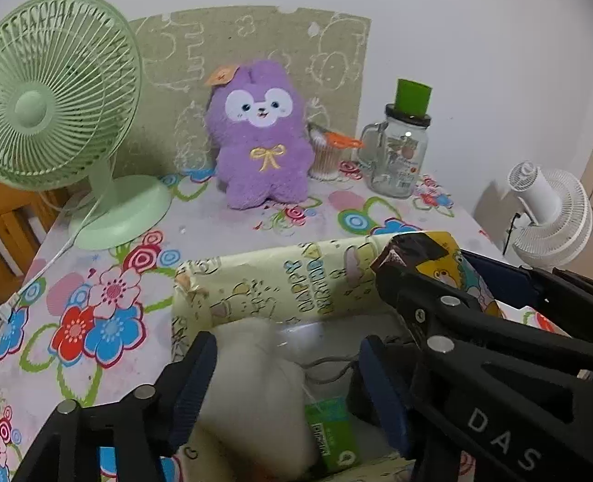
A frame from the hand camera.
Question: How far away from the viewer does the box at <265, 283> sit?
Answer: 192 mm

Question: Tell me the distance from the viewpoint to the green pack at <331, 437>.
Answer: 148 mm

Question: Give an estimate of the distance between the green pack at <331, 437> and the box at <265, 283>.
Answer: 114 mm

